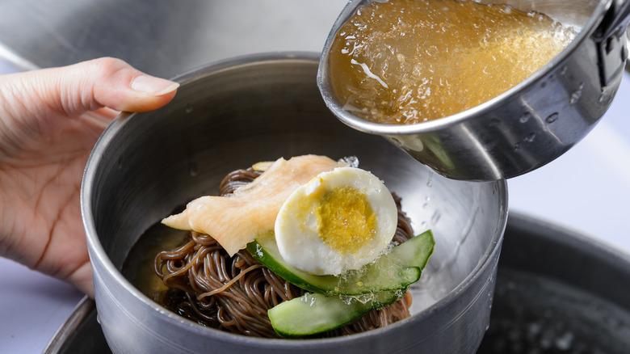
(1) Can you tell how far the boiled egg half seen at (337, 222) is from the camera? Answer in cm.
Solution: 36.7 cm
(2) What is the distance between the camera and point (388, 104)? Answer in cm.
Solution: 35.4 cm
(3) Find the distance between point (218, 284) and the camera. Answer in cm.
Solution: 38.7 cm
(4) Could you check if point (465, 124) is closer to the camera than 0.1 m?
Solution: no
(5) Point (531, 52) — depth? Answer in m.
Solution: 0.343 m
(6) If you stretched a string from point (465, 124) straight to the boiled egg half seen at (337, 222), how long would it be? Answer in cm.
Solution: 7.7 cm
